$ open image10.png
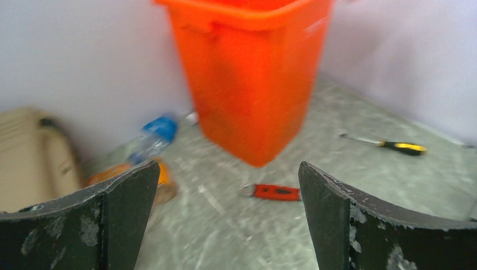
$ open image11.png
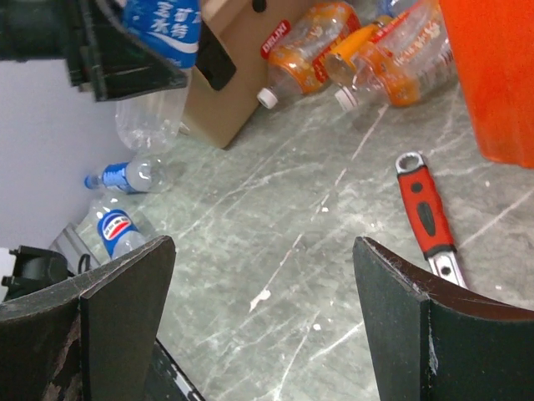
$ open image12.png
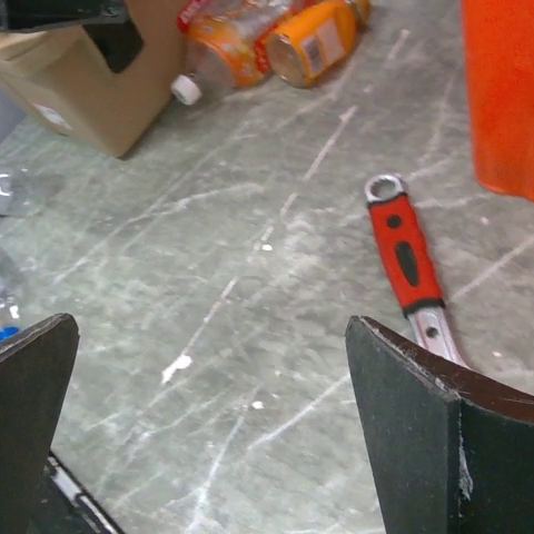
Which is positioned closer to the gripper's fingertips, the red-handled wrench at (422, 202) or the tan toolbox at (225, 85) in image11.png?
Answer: red-handled wrench
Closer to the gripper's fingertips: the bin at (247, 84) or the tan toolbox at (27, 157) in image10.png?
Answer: bin
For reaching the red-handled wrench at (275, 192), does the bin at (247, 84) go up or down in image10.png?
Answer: down
